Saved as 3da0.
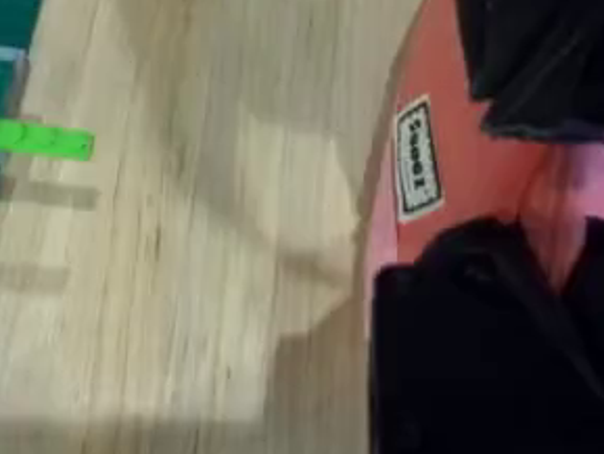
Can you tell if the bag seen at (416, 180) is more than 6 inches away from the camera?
yes
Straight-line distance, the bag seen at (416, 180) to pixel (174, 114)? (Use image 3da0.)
approx. 4.2 inches
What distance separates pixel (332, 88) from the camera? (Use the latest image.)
approx. 11.3 inches
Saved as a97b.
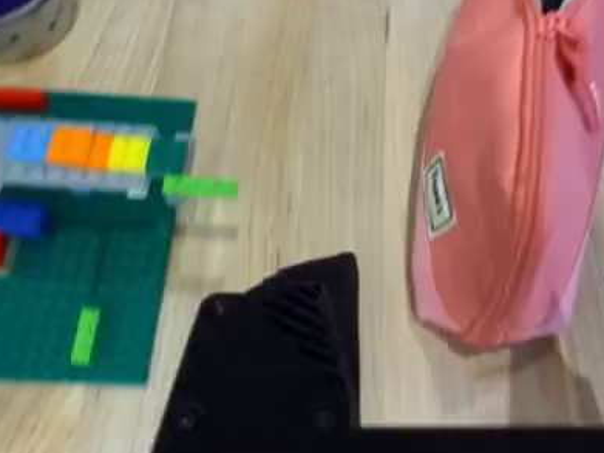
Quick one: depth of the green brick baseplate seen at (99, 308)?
approx. 11.0 inches
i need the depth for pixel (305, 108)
approx. 13.2 inches
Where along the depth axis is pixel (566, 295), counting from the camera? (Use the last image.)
approx. 9.9 inches
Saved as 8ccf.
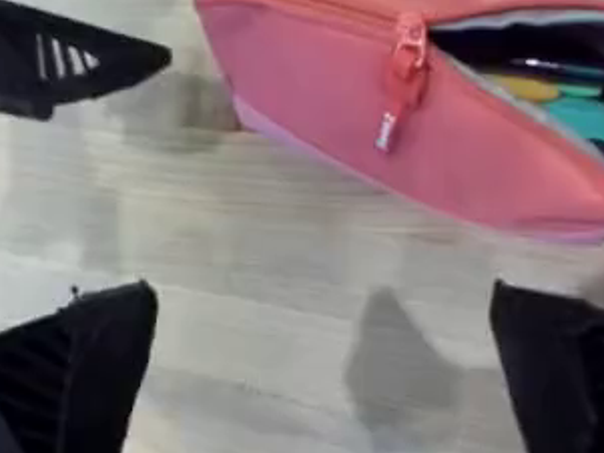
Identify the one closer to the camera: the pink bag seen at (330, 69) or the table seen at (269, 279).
the pink bag
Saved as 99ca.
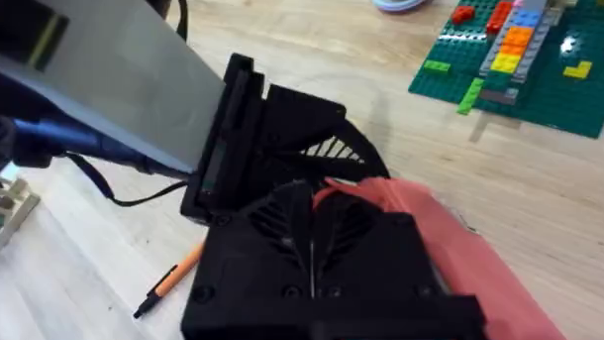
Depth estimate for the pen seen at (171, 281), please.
approx. 14.8 inches
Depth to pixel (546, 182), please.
approx. 10.8 inches
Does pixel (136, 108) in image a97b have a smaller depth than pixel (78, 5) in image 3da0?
no
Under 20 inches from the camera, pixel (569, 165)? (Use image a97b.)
yes
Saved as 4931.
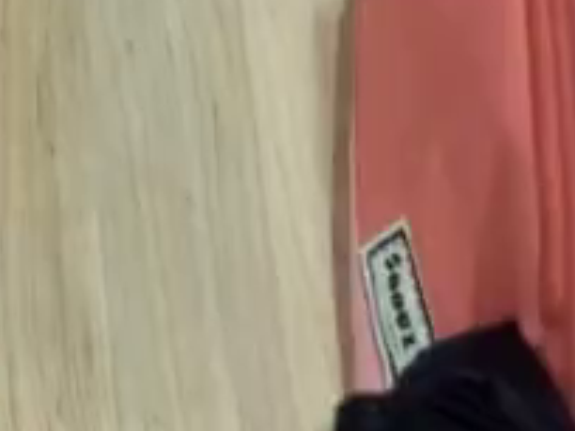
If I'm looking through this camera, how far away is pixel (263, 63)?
approx. 12.0 inches
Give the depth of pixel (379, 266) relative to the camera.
approx. 8.8 inches
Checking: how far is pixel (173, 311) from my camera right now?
approx. 10.7 inches
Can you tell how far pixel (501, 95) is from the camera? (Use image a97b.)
approx. 9.4 inches
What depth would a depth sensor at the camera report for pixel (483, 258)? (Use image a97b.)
approx. 9.1 inches
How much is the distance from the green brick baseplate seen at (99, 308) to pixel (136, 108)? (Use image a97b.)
approx. 4.6 inches
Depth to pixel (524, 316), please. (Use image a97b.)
approx. 9.2 inches
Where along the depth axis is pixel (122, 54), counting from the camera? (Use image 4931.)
approx. 11.9 inches
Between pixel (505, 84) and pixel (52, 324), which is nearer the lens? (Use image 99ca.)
pixel (505, 84)
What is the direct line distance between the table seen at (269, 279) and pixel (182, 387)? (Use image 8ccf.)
approx. 3.2 inches
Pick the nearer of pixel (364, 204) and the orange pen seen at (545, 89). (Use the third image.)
the orange pen seen at (545, 89)
